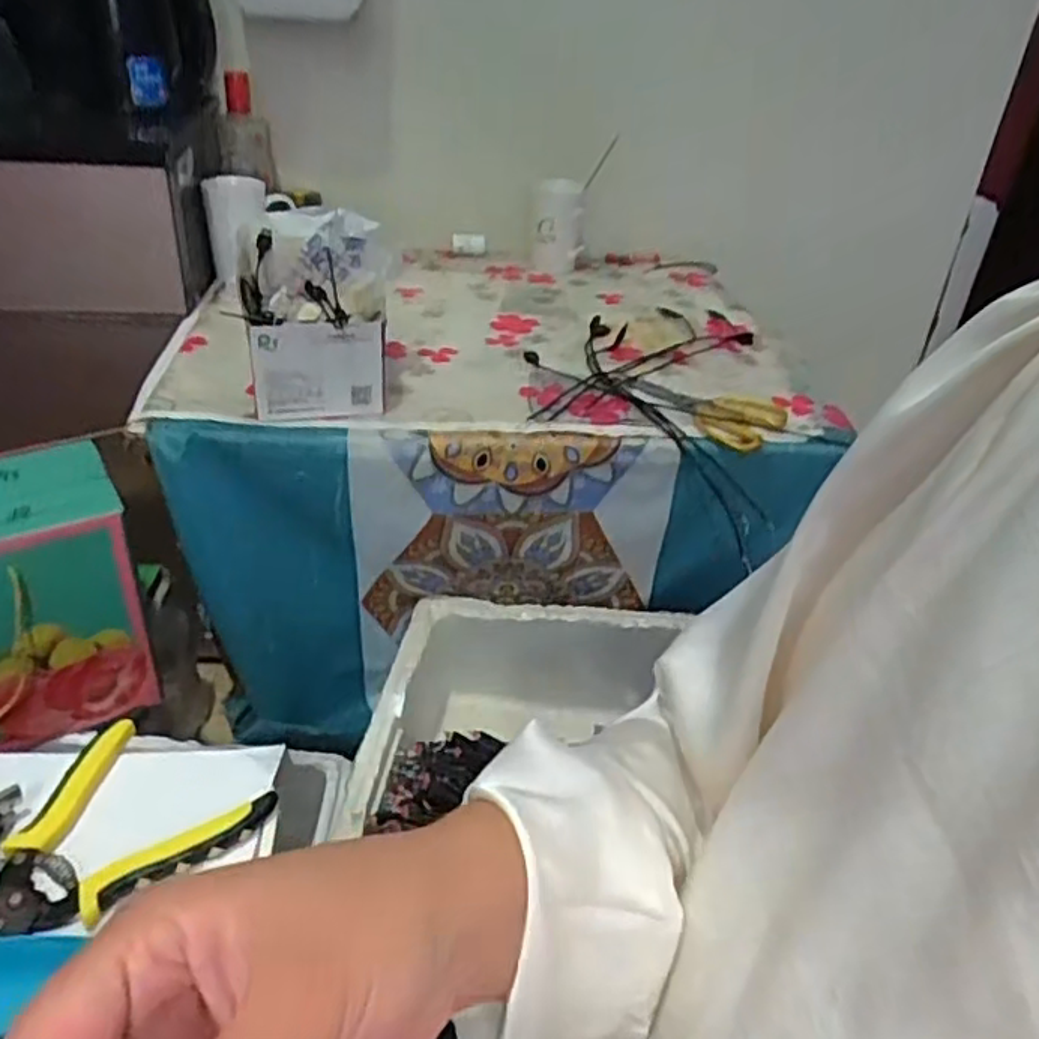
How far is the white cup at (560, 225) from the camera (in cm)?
125.2
